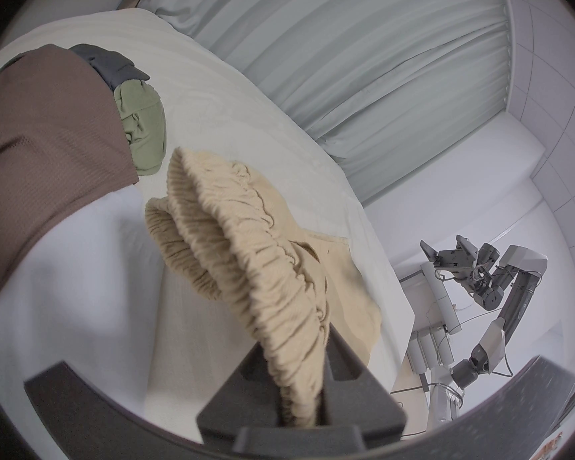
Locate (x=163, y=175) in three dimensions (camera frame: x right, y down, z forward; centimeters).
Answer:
(-14.9, -6.4, 17.6)

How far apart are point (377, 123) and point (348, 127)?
0.26 meters

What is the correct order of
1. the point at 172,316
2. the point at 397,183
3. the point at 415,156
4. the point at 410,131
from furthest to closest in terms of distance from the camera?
the point at 397,183
the point at 415,156
the point at 410,131
the point at 172,316

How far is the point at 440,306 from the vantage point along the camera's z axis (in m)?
1.62

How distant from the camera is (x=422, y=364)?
4.991ft

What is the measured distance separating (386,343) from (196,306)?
51.1cm

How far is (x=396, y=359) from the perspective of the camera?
39.7 cm

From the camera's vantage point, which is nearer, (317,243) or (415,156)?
(317,243)

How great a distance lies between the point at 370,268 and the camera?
0.57 meters

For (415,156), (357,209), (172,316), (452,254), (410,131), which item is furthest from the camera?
(415,156)

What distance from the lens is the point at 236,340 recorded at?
150 millimetres

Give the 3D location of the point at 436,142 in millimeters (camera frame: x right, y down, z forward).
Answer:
(1640, -967, 1378)

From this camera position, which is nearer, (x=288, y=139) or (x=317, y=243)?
(x=317, y=243)

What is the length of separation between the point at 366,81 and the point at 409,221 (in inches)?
61.75

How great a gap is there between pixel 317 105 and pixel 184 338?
55.10 inches

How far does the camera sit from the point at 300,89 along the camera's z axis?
922 millimetres

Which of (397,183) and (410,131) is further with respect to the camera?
(397,183)

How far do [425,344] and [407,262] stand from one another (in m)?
1.18

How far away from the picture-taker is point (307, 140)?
3.343 feet

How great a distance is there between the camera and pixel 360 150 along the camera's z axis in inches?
55.59

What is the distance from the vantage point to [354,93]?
3.195 ft

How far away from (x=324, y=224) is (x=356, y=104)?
113.1 cm

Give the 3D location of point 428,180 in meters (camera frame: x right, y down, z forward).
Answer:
(1.685, -0.590, 1.642)
